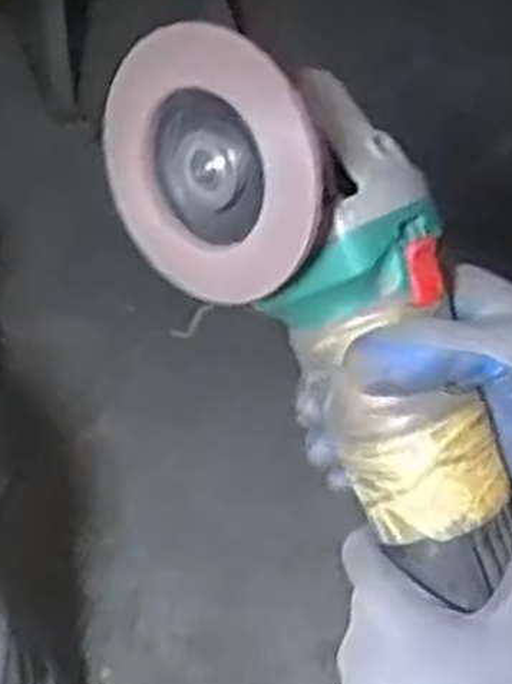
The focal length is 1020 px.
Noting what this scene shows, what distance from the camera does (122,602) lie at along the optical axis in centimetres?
137.9

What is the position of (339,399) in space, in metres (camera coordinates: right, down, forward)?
(0.035, 0.024, 0.418)

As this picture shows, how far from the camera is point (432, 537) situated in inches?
16.22

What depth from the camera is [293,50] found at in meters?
2.065

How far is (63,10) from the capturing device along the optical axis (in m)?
1.768

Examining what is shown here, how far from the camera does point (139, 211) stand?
40.6cm

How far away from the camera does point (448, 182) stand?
1.981 metres

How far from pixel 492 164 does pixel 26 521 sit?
1.058m

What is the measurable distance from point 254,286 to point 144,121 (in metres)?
0.073

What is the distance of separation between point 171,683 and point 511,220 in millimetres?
1153

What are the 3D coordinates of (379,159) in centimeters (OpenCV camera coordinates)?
(4.9, -7.1, 40.7)

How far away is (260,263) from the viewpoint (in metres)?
0.385

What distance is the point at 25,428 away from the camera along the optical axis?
1.600 m

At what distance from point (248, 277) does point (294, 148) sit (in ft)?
0.177

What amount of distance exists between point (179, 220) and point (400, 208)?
8.6 centimetres

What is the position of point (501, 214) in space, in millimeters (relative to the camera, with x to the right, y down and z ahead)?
(487, -249, 2028)

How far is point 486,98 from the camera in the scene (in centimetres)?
181.4
